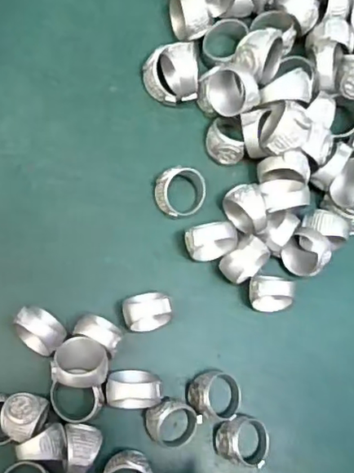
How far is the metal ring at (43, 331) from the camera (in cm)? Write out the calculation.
Edge pixels: (18, 311), (59, 346)
Real size ~ 2.7 cm
Apparent size = sqrt((59 - 18)**2 + (346 - 311)**2) = 54 px
Focal length ~ 560 px
Distance from the camera = focal length * real size / apparent size = 560 * 2.7 / 54 = 28.0 cm
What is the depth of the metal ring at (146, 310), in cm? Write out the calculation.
Edge pixels: (121, 312), (172, 312)
Real size ~ 2.6 cm
Apparent size = 172 - 121 = 51 px
Distance from the camera = focal length * real size / apparent size = 560 * 2.6 / 51 = 28.5 cm
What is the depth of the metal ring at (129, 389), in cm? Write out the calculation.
Edge pixels: (105, 389), (161, 389)
Real size ~ 2.8 cm
Apparent size = 161 - 105 = 56 px
Distance from the camera = focal length * real size / apparent size = 560 * 2.8 / 56 = 28.0 cm
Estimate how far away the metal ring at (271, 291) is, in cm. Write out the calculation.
Edge pixels: (248, 293), (294, 293)
Real size ~ 2.4 cm
Apparent size = 294 - 248 = 46 px
Distance from the camera = focal length * real size / apparent size = 560 * 2.4 / 46 = 29.2 cm
